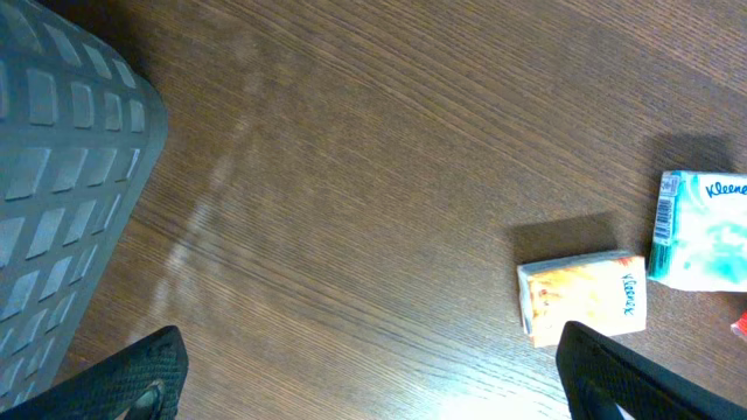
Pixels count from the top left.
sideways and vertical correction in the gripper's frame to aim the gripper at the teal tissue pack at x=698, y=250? right 206 millimeters, down 55 millimeters
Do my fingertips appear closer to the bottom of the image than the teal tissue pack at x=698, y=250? yes
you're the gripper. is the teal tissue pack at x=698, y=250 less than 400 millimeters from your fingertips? yes
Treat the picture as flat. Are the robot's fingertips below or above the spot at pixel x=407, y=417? above
